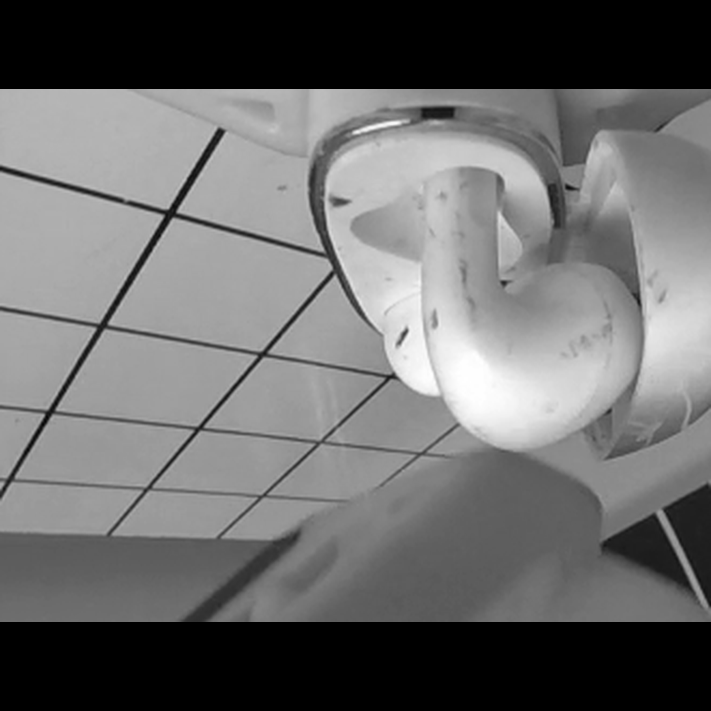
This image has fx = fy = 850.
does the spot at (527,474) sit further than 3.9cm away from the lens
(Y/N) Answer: Y
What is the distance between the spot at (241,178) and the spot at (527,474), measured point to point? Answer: around 35.6cm
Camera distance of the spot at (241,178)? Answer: around 42.2cm
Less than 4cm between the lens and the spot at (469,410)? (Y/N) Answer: N
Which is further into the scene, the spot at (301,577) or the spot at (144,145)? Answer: the spot at (144,145)
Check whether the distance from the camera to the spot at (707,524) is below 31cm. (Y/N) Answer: N
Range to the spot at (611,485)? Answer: around 67.1cm
